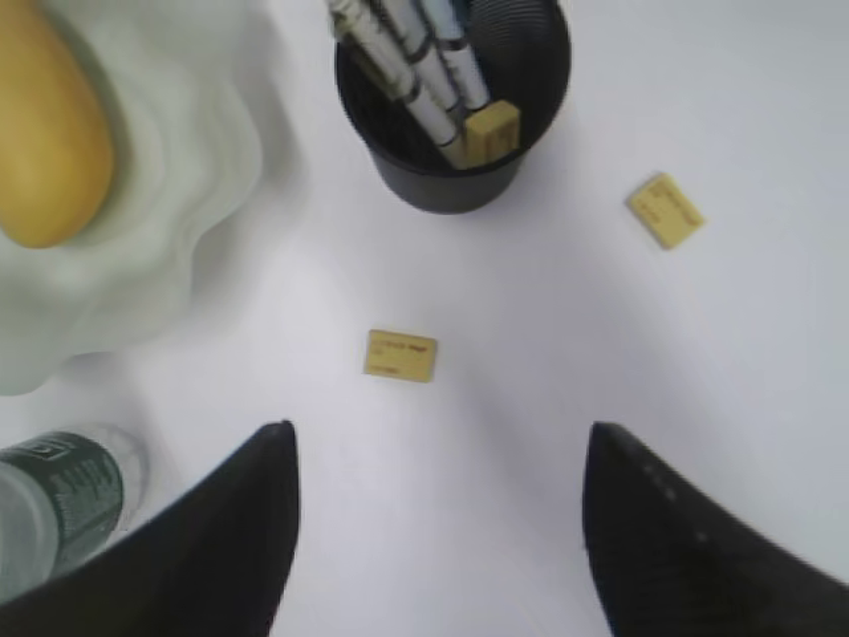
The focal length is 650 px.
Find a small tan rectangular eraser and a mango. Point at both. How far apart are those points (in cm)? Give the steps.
Small tan rectangular eraser: at (402, 357), depth ≈ 31.2 cm
Mango: at (57, 149), depth ≈ 27.8 cm
Offset across the image ≈ 17.1 cm
Depth offset = 31.2 - 27.8 = 3.4 cm
Total distance = √(offset across the image² + depth offset²) = √(17.1² + 3.4²) = 17.4 cm
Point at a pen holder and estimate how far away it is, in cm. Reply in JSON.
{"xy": [518, 36], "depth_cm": 25.7}
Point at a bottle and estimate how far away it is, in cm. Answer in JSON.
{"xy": [72, 483], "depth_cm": 25.5}
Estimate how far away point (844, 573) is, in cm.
31.9
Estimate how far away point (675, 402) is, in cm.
32.0
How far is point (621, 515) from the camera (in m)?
0.099
